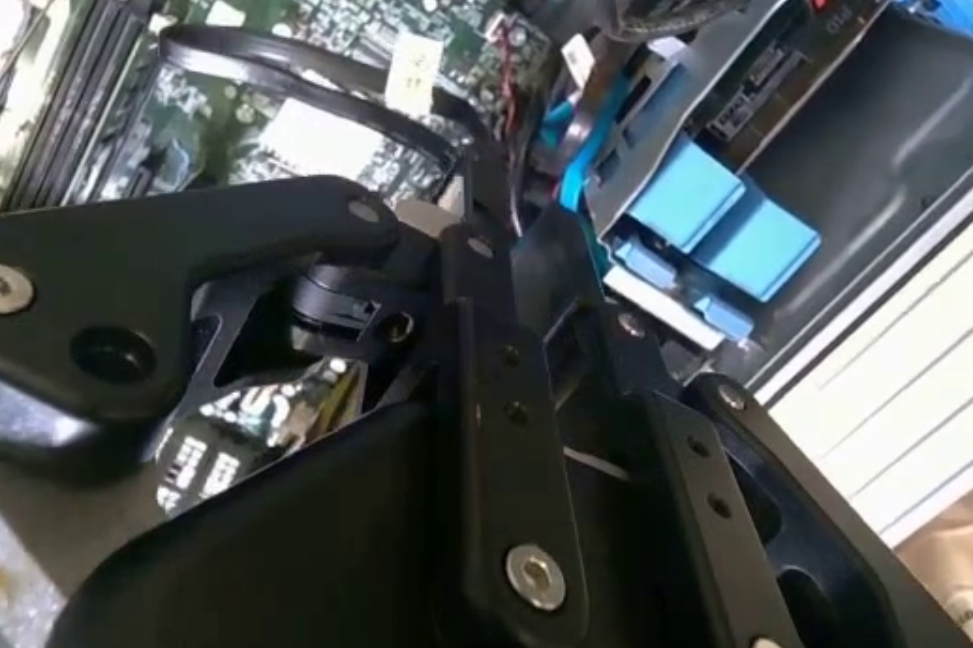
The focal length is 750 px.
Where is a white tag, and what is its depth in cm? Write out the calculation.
Position in the image: (416, 55)
Opposite edges: (389, 70), (435, 79)
Apparent size = sqrt((435 - 389)^2 + (79 - 70)^2) = 47 px
Physical size ≈ 1.3 cm
Depth = focal length * physical size / apparent size = 750 * 1.3 / 47 = 20.7 cm
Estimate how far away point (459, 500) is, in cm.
6.9
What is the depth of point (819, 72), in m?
0.197
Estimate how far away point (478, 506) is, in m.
0.068
